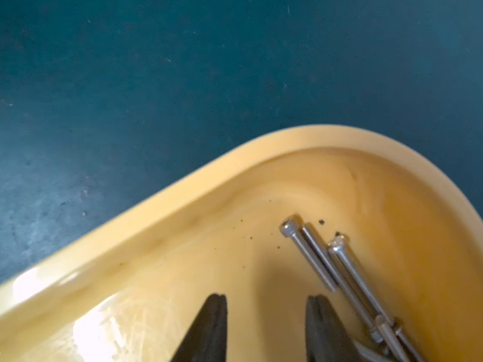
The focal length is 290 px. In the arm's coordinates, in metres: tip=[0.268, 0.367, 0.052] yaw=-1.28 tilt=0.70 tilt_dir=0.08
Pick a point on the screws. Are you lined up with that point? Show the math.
Screws: pixel (352, 268)
Going straight down, the gripper lands at: (245, 289)
Offset right in the image ≈ 0.048 m
Offset up in the image ≈ 0.008 m
Image right, in the arm's axes = (cos(yaw), sin(yaw)) = (cos(-1.28), sin(-1.28)) = (0.287, -0.958)
Image up, in the arm's axes = (-sin(yaw), cos(yaw)) = (0.958, 0.287)
Move = offset right × image right + offset up × image up = 0.048 × (0.287, -0.958) + 0.008 × (0.958, 0.287) = (0.021, -0.044) m
Target = tip + move = (0.268, 0.367) + (0.021, -0.044) = (0.289, 0.323) m
Length of the move = √(0.021² + (-0.044)²) = 0.049 m
Lined up (within 0.02 m)? 0.049 ≥ 0.02, so no
